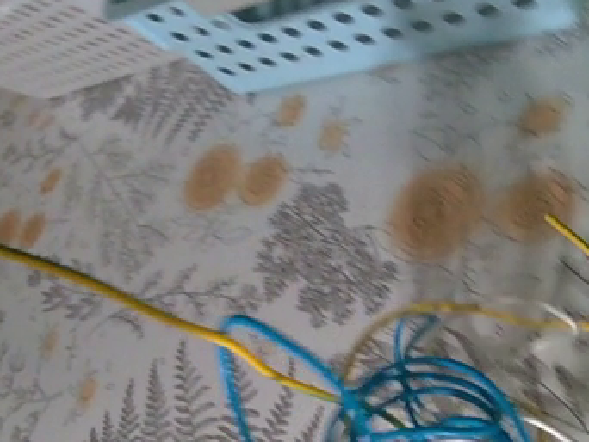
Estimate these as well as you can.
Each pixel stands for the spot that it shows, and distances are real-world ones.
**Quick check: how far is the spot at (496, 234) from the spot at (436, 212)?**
approximately 0.030 metres

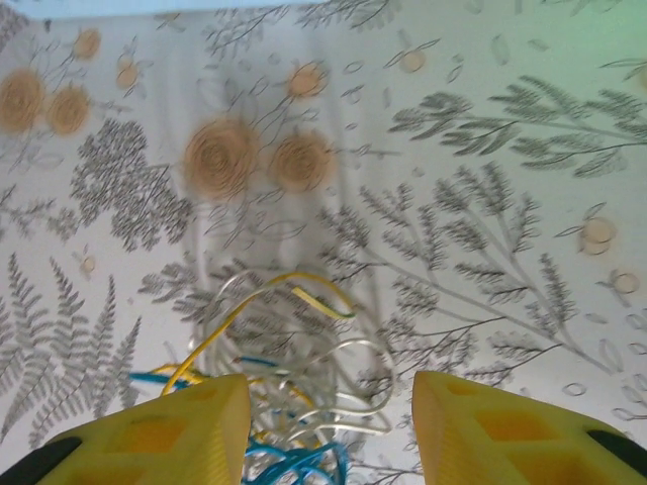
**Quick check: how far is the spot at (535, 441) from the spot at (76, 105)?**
approximately 0.259 metres

